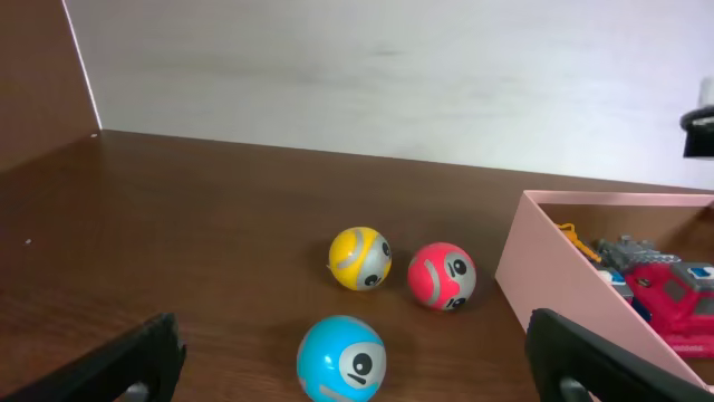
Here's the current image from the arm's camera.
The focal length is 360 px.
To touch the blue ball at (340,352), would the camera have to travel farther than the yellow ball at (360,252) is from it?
no
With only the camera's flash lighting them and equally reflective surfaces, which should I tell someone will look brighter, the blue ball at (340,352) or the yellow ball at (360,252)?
the blue ball
